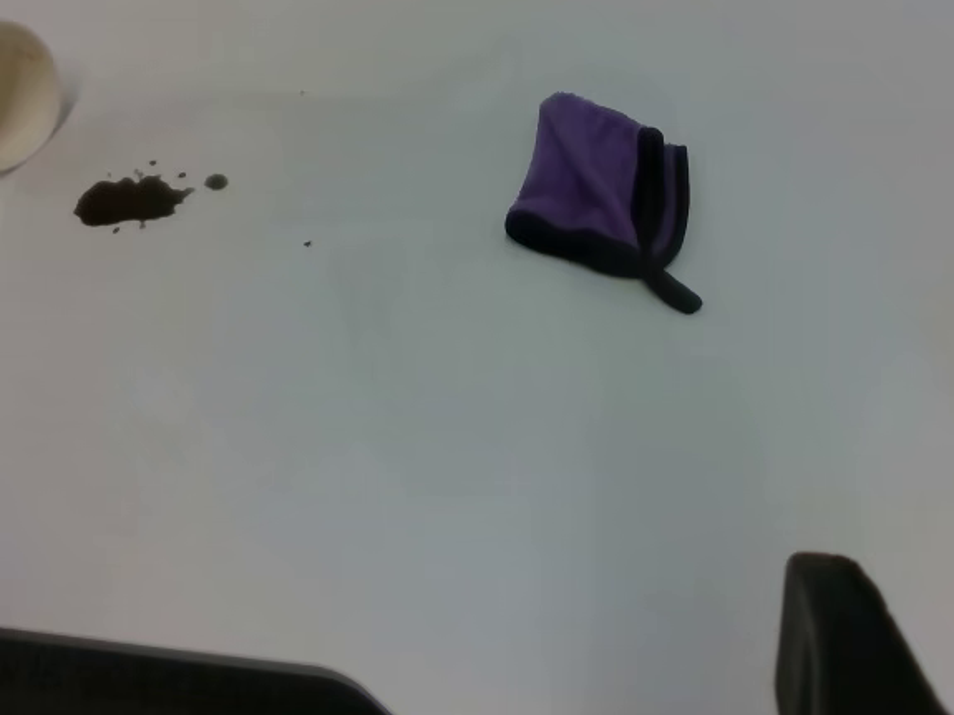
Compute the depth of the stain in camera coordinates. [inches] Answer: 24.1 inches.
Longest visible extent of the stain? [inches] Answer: 2.6 inches.
